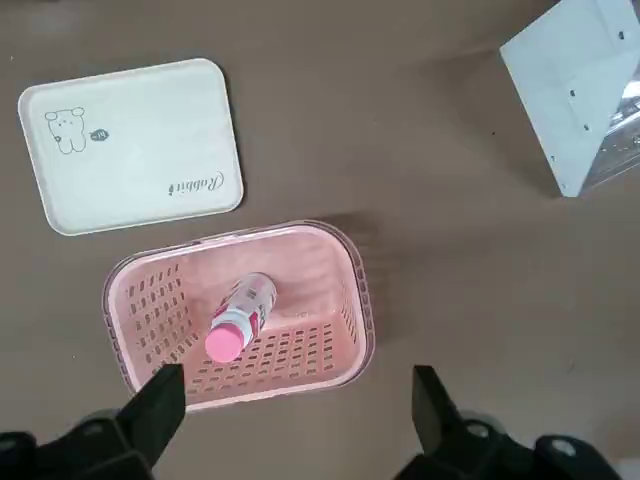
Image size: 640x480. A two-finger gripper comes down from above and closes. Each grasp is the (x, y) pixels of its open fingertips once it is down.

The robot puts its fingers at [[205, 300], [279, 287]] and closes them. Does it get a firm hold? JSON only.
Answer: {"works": false, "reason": "misses"}

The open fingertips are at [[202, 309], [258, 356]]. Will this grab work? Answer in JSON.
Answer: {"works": true}

